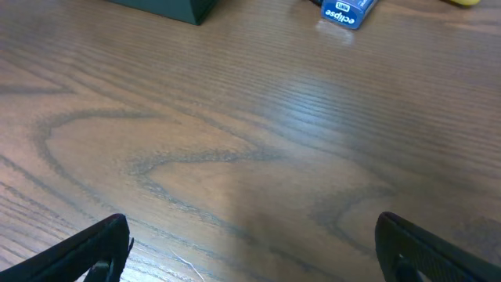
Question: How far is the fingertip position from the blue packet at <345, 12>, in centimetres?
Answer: 22.5 cm

